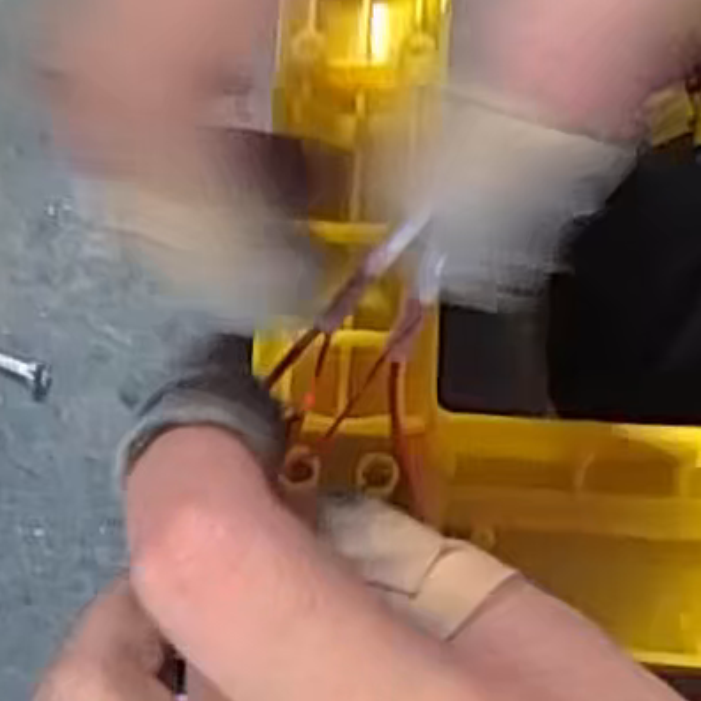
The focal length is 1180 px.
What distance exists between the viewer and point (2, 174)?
26.9 cm

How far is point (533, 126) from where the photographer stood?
0.144 meters

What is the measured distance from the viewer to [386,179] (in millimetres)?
141

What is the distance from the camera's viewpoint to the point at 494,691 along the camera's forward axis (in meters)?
0.133

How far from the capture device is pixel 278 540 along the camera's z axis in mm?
131

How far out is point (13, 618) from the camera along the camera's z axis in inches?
8.81

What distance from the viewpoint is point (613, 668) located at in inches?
6.32

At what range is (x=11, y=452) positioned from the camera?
24.0 centimetres

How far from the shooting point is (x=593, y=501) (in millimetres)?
226
